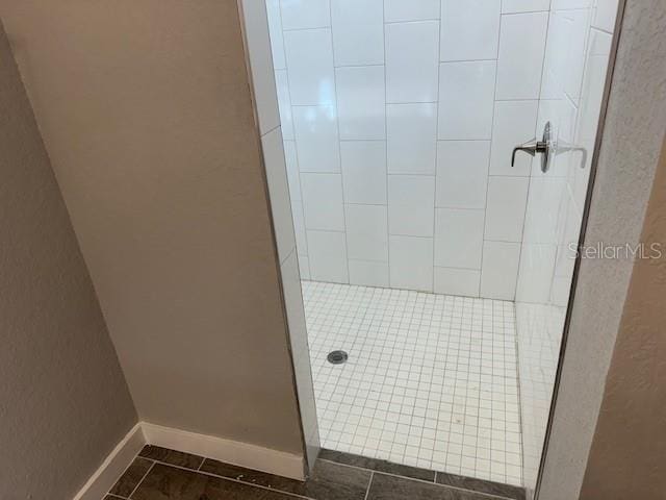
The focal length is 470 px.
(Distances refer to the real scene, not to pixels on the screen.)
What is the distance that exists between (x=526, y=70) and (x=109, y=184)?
1.67 metres

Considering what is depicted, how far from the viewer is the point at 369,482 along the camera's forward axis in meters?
1.53

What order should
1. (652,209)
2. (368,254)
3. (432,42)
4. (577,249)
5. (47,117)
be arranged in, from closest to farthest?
(652,209) → (577,249) → (47,117) → (432,42) → (368,254)

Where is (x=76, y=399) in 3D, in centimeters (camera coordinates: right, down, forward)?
(-79, 46, 143)

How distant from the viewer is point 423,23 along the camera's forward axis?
6.58ft

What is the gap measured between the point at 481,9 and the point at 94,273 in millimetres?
1776

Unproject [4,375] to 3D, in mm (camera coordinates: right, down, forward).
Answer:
(-840, 321, 1196)

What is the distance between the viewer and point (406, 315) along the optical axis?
2.43 m

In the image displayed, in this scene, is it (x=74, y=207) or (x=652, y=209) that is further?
(x=74, y=207)

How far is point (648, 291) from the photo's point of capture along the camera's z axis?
0.64m

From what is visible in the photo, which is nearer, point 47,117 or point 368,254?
point 47,117

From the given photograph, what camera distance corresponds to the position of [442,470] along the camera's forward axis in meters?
1.56

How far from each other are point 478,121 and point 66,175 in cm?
166

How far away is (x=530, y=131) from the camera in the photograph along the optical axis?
206 cm

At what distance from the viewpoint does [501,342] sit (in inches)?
86.0

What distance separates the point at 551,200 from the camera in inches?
56.5

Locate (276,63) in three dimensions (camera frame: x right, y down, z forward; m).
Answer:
(-0.28, -0.92, 2.30)

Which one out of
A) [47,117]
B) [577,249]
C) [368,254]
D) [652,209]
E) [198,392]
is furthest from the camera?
[368,254]

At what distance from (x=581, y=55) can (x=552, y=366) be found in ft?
2.48

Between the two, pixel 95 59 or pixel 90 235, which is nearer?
pixel 95 59

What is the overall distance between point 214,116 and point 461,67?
1.35 meters

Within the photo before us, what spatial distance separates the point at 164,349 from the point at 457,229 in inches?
59.8

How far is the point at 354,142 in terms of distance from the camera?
233 cm
